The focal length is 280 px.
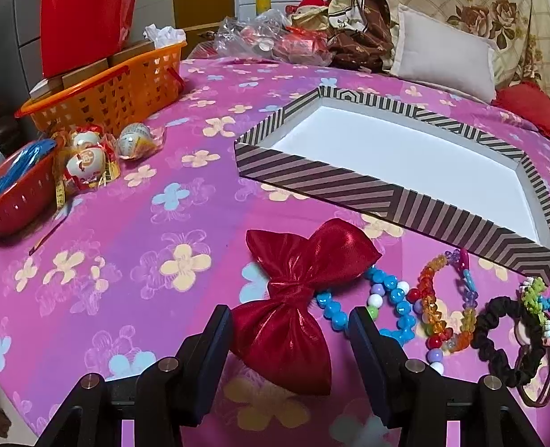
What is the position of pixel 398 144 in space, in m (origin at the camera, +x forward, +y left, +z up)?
(0.312, -0.152, 0.101)

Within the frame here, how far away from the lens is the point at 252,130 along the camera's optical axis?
262mm

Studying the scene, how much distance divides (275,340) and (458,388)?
94 mm

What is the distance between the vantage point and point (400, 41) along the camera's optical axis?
0.767 meters

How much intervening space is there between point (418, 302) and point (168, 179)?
0.844 ft

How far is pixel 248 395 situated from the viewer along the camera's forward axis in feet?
0.409

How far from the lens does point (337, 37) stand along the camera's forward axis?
0.782 meters

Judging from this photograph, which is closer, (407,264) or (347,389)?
(347,389)

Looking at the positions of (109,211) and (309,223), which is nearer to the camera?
(309,223)

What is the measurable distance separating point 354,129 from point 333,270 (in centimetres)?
24.7

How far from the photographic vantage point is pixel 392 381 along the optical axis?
0.226 ft

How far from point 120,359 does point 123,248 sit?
0.098m

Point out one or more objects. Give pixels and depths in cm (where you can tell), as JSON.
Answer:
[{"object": "small red basket", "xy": [2, 205]}, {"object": "red satin bow", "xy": [293, 294], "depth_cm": 15.1}, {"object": "pink flowered bedspread", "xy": [113, 232], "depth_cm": 22.1}, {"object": "orange basket", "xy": [113, 88], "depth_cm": 32.1}, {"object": "blue bead bracelet", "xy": [387, 304]}]

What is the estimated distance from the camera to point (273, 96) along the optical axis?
0.461 metres

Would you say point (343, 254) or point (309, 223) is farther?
point (309, 223)

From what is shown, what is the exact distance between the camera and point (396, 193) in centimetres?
19.2

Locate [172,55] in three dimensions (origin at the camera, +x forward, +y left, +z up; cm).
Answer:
(40.7, 18.7, 30.5)

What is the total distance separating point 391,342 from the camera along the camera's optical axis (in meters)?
0.088
